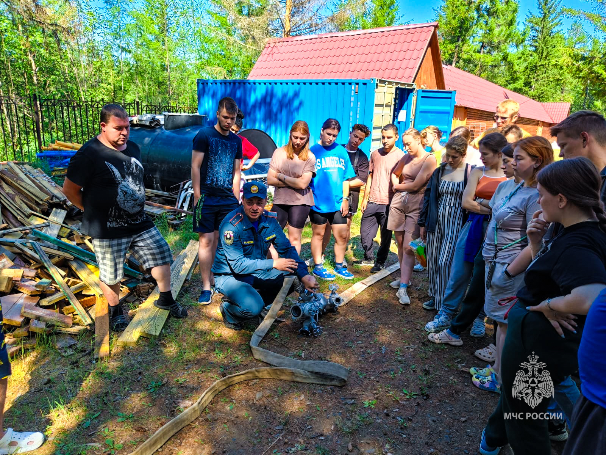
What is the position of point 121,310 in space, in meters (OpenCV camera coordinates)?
(-1.78, 0.81, 3.80)

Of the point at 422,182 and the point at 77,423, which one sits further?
the point at 422,182

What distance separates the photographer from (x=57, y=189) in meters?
5.65

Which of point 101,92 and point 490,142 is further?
point 101,92

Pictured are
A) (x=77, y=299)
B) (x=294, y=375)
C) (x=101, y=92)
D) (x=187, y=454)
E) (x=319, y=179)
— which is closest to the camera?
(x=187, y=454)

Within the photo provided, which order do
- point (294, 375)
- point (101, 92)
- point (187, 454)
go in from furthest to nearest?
point (101, 92), point (294, 375), point (187, 454)

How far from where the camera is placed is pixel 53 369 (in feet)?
10.3

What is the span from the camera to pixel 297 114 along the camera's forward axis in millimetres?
10734

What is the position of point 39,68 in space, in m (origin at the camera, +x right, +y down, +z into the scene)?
(-10.90, -6.56, 16.05)

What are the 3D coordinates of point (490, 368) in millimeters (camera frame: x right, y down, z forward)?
(1575, 1183, 3260)

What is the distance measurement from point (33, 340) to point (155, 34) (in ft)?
71.2

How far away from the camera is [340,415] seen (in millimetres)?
2791

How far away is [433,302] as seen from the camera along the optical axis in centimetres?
453

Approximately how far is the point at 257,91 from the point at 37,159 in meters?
5.93

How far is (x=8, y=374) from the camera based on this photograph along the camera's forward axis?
2.11 meters

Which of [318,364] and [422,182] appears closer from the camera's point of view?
[318,364]

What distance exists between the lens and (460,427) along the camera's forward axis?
271cm

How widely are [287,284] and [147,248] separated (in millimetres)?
1524

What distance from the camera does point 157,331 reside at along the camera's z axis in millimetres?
3572

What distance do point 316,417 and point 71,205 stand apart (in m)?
4.51

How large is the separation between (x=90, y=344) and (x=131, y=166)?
163 centimetres

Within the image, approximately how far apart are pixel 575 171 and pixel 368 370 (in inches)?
91.5

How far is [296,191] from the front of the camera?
4668 mm
